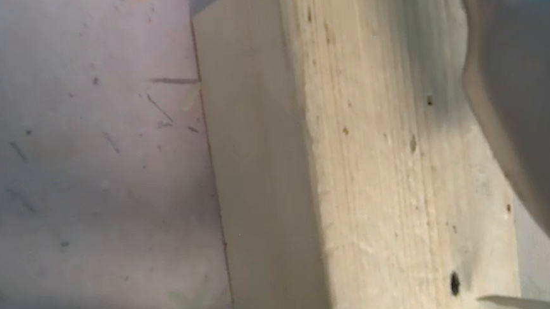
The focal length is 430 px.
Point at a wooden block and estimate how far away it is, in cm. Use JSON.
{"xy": [364, 193], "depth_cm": 9.1}
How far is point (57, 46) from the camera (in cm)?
8.6
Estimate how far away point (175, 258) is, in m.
0.101
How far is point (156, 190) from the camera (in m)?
0.099
